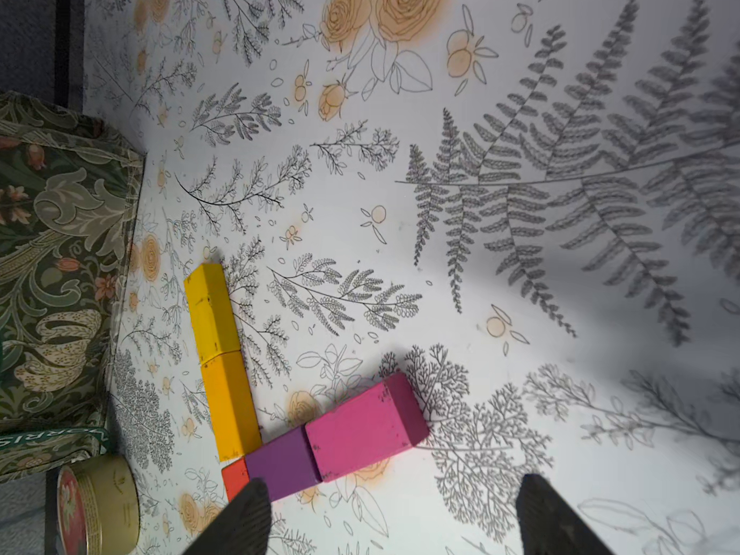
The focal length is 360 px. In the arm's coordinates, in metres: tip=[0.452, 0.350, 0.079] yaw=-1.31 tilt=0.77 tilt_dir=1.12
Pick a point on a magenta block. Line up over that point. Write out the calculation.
Magenta block: at (377, 423)
Going straight down, the gripper lands at: (483, 428)
Offset right in the image ≈ -0.041 m
Offset up in the image ≈ -0.003 m
Image right, in the arm's axes = (cos(yaw), sin(yaw)) = (cos(-1.31), sin(-1.31)) = (0.258, -0.966)
Image up, in the arm's axes = (-sin(yaw), cos(yaw)) = (0.966, 0.258)
Move = offset right × image right + offset up × image up = -0.041 × (0.258, -0.966) + (-0.003) × (0.966, 0.258) = (-0.013, 0.039) m
Target = tip + move = (0.452, 0.350) + (-0.013, 0.039) = (0.439, 0.389) m
Length of the move = √((-0.013)² + 0.039²) = 0.041 m
Lined up already (within 0.02 m)? 0.041 ≥ 0.02, so no
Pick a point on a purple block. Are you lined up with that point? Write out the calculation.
Purple block: at (280, 461)
Going straight down, the gripper lands at: (483, 428)
Offset right in the image ≈ -0.110 m
Offset up in the image ≈ -0.037 m
Image right, in the arm's axes = (cos(yaw), sin(yaw)) = (cos(-1.31), sin(-1.31)) = (0.258, -0.966)
Image up, in the arm's axes = (-sin(yaw), cos(yaw)) = (0.966, 0.258)
Move = offset right × image right + offset up × image up = -0.110 × (0.258, -0.966) + (-0.037) × (0.966, 0.258) = (-0.064, 0.097) m
Target = tip + move = (0.452, 0.350) + (-0.064, 0.097) = (0.388, 0.447) m
Length of the move = √((-0.064)² + 0.097²) = 0.116 m
Lined up (within 0.02 m)? 0.116 ≥ 0.02, so no
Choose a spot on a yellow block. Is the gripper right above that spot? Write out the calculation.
Yellow block: at (234, 418)
Going straight down, the gripper lands at: (483, 428)
Offset right in the image ≈ -0.154 m
Offset up in the image ≈ -0.024 m (as if seen from straight overhead; perspective puts the point's pixel above the landing spot)
Image right, in the arm's axes = (cos(yaw), sin(yaw)) = (cos(-1.31), sin(-1.31)) = (0.258, -0.966)
Image up, in the arm's axes = (-sin(yaw), cos(yaw)) = (0.966, 0.258)
Move = offset right × image right + offset up × image up = -0.154 × (0.258, -0.966) + (-0.024) × (0.966, 0.258) = (-0.063, 0.143) m
Target = tip + move = (0.452, 0.350) + (-0.063, 0.143) = (0.389, 0.493) m
Length of the move = √((-0.063)² + 0.143²) = 0.156 m
Lined up (within 0.02 m)? 0.156 ≥ 0.02, so no
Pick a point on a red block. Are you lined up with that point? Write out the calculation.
Red block: at (234, 472)
Going straight down, the gripper lands at: (483, 428)
Offset right in the image ≈ -0.155 m
Offset up in the image ≈ -0.055 m
Image right, in the arm's axes = (cos(yaw), sin(yaw)) = (cos(-1.31), sin(-1.31)) = (0.258, -0.966)
Image up, in the arm's axes = (-sin(yaw), cos(yaw)) = (0.966, 0.258)
Move = offset right × image right + offset up × image up = -0.155 × (0.258, -0.966) + (-0.055) × (0.966, 0.258) = (-0.093, 0.136) m
Target = tip + move = (0.452, 0.350) + (-0.093, 0.136) = (0.359, 0.486) m
Length of the move = √((-0.093)² + 0.136²) = 0.165 m
Lined up (within 0.02 m)? 0.165 ≥ 0.02, so no
